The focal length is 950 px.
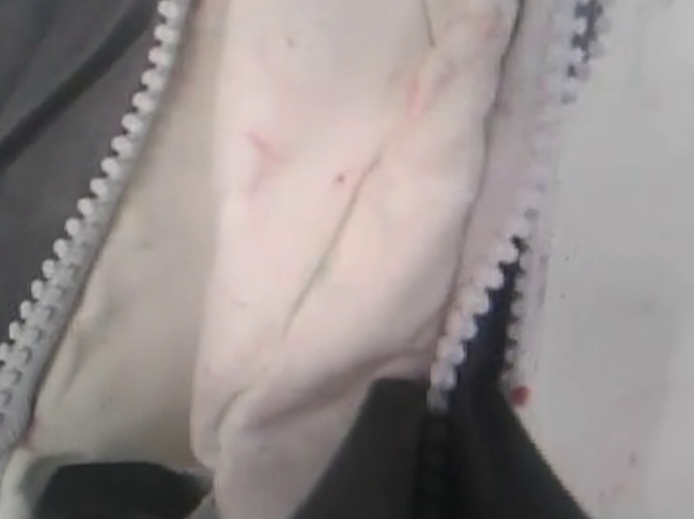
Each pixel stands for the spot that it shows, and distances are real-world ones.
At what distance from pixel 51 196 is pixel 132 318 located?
22mm

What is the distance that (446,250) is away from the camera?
12.0 cm

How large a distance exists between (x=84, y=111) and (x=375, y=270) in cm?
5.6

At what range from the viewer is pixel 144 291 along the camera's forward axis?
0.150 metres

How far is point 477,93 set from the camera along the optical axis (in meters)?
0.121

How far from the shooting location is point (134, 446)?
0.505ft

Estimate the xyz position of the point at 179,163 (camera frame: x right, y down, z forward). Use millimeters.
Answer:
(-25, -15, 147)

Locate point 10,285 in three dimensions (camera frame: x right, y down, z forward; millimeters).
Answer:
(-50, 4, 149)

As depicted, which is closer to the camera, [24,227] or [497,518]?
[497,518]

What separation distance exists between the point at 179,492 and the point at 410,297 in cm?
5.4

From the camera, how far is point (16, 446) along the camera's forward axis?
0.502 feet

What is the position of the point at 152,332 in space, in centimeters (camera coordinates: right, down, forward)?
(-3.0, 1.1, 15.1)

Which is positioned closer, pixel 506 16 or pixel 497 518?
pixel 497 518

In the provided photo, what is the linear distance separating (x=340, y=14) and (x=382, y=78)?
0.010 metres

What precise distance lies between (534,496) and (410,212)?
0.044 meters

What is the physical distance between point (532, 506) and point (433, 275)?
40mm

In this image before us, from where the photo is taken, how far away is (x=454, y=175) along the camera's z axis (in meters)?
0.120

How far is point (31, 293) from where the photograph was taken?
0.486 feet

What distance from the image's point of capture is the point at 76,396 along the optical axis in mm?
152

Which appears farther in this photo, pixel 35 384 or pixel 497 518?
pixel 35 384

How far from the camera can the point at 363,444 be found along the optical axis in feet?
0.320
